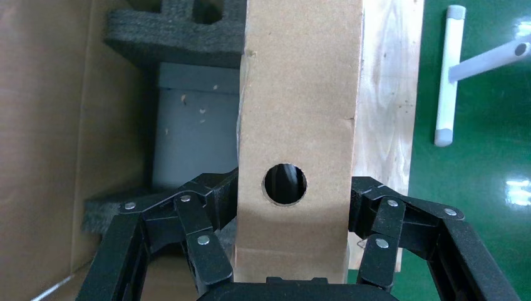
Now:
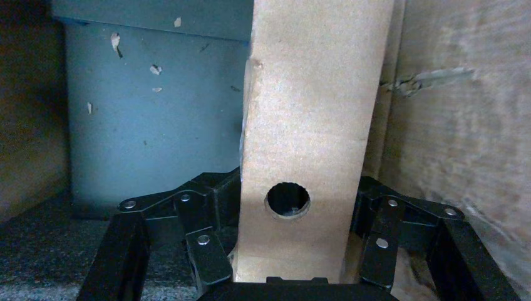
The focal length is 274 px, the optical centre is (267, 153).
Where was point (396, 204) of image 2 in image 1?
on the gripper
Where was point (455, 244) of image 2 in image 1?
on the gripper
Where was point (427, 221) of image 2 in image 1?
on the gripper
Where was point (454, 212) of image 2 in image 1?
on the gripper
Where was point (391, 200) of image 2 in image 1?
on the gripper
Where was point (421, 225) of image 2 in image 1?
on the gripper
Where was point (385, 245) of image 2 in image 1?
on the gripper
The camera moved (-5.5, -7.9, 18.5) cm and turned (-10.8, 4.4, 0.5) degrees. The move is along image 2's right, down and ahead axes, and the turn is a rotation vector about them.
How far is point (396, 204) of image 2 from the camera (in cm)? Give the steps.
Same point in image 1: it moves with the camera, so can't triangulate
Depth ≈ 11.1 cm
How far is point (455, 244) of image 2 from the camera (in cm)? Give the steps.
Same point in image 1: it moves with the camera, so can't triangulate
Depth ≈ 9.1 cm
